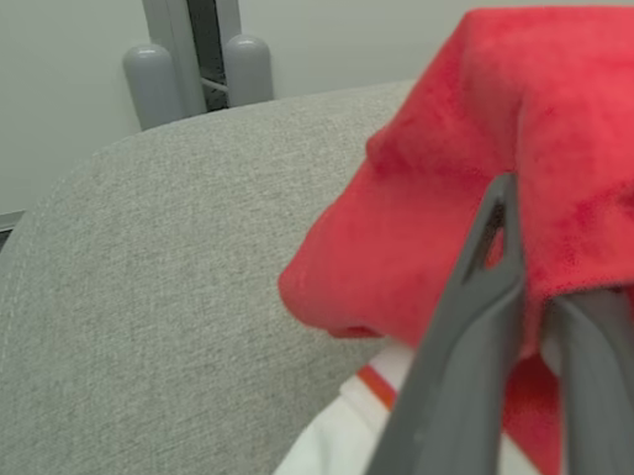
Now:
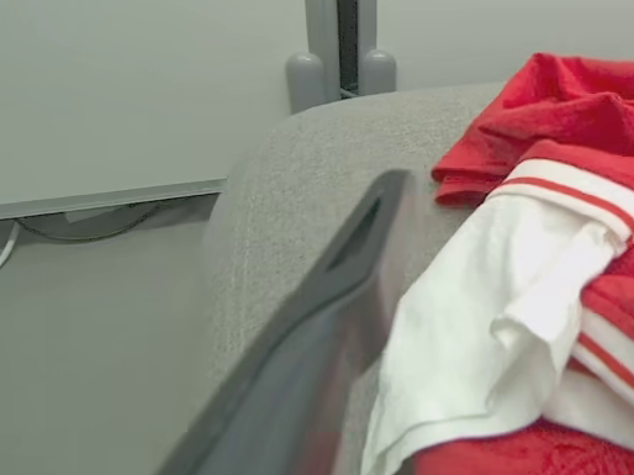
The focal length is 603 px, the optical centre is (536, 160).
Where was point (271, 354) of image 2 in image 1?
on the gripper
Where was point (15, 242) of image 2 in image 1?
out of view
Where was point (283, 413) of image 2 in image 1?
on the gripper
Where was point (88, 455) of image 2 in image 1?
out of view
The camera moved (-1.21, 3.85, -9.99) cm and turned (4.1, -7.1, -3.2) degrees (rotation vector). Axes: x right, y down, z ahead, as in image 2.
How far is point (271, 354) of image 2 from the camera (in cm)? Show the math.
In image 1: it moves with the camera, so can't triangulate
Estimated depth ≈ 7.0 cm
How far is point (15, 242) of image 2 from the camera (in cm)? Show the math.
In image 1: out of view, so can't triangulate
Estimated depth ≈ 69.2 cm
